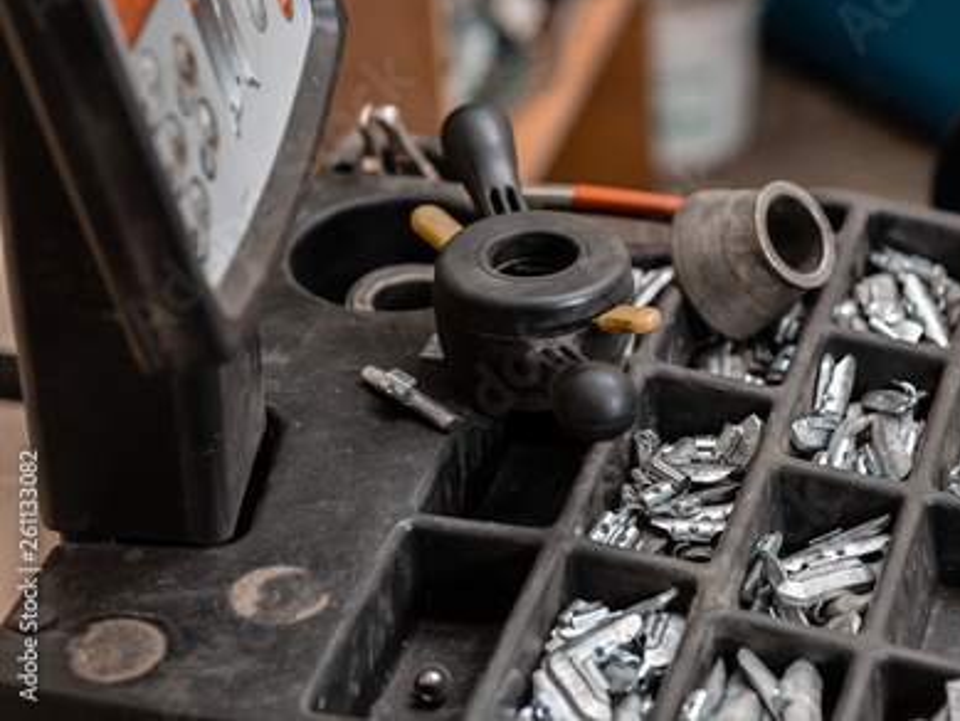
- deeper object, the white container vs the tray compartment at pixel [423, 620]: the white container
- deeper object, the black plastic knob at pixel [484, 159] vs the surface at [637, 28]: the surface at [637, 28]
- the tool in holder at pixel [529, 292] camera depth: 1.20m
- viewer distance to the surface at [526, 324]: 1.20m
